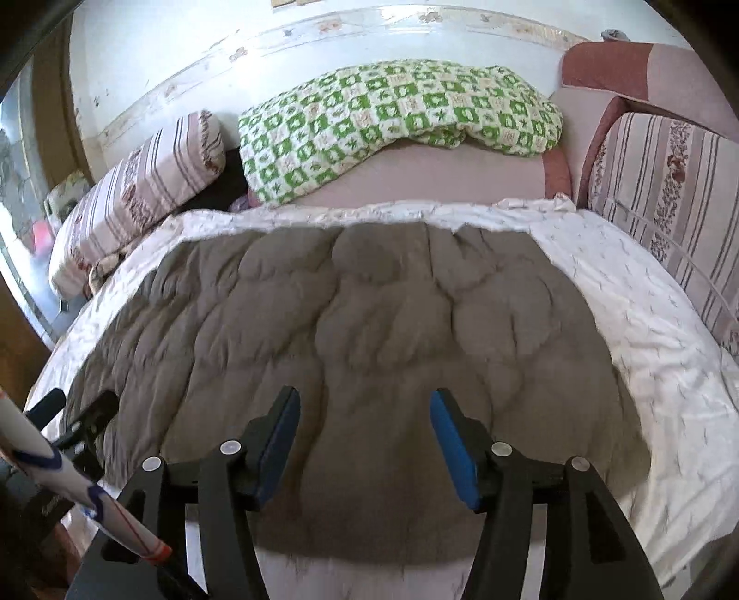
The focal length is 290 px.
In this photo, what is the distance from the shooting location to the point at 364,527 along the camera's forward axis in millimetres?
113

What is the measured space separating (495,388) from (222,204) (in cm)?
78.1

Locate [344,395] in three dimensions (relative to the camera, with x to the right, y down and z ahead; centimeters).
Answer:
(-1.1, 4.3, 15.4)

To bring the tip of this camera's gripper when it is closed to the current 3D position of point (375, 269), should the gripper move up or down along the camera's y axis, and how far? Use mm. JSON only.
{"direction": "up", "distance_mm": 77}

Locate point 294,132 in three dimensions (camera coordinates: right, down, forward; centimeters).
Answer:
(-14.8, -39.0, 49.0)

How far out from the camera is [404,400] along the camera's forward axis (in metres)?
0.15

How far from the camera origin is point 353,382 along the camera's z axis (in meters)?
0.16

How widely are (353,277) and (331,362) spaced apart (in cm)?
8.4

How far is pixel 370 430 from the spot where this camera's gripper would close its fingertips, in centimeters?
2.4

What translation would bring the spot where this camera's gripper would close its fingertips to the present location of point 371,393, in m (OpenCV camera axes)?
(0.002, 0.005, 0.024)

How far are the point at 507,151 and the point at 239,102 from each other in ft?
2.66

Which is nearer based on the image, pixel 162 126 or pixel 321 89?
pixel 321 89

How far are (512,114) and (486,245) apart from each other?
41.3 cm

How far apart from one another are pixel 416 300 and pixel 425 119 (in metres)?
0.42

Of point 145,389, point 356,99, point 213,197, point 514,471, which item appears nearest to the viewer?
point 514,471

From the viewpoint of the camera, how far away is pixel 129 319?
10.00 inches

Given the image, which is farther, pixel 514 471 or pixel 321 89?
pixel 321 89

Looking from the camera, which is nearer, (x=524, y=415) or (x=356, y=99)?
(x=524, y=415)

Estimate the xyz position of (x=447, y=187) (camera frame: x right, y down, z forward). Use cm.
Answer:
(17.9, -28.4, 55.0)

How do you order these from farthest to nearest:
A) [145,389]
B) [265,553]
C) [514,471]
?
[145,389], [265,553], [514,471]

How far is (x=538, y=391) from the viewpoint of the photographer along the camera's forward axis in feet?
0.48

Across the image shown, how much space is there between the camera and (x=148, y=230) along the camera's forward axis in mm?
604

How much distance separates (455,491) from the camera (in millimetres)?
118

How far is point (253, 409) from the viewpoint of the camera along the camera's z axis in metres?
0.15

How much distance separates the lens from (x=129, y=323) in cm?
24.7

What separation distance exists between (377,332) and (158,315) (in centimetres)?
21.5

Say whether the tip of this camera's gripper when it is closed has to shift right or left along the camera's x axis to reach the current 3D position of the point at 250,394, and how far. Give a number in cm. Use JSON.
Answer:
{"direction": "left", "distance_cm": 6.9}
